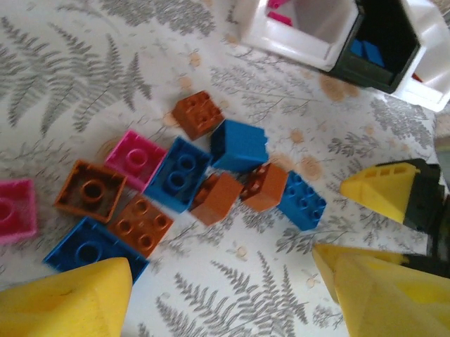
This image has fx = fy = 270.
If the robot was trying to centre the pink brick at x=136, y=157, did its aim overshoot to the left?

no

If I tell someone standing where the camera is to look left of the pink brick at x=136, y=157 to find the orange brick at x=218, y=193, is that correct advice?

no

